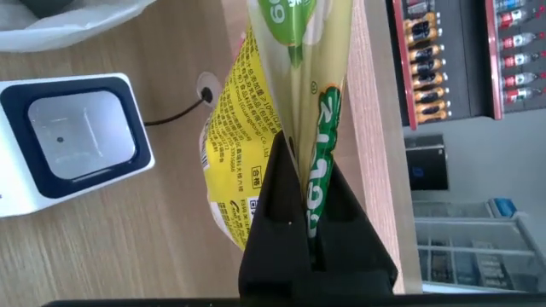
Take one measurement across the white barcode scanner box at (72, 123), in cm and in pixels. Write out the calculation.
Actual size ≈ 9.2 cm
Opposite edges: (69, 77), (77, 195)
Apparent size = √((77 - 69)² + (195 - 77)²) = 118 px
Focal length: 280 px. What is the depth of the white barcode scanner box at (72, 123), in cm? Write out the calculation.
Distance from the camera = focal length · actual size / apparent size = 280 · 9.2 / 118 = 21.8 cm
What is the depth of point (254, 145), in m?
0.125
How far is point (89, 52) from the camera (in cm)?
28.4
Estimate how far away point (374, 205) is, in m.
0.280
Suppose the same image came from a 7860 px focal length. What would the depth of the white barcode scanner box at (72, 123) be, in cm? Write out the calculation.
Distance from the camera = focal length · actual size / apparent size = 7860 · 9.2 / 118 = 612.8 cm
